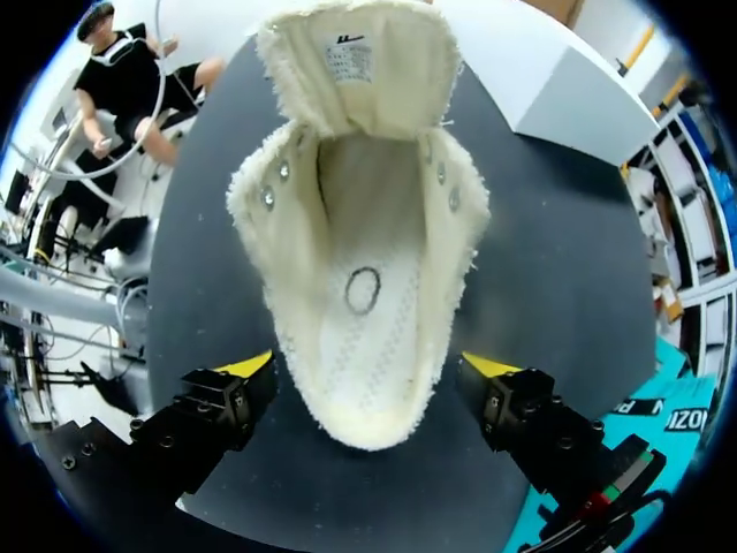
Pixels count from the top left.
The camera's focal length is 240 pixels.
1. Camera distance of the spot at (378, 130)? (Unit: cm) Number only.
12.4
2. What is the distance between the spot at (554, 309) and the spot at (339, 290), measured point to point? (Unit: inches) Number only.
7.3
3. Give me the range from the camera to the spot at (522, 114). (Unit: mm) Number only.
189
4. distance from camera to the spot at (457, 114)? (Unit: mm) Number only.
215
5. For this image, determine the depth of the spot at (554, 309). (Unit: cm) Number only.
16.9
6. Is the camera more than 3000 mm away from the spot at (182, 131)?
No
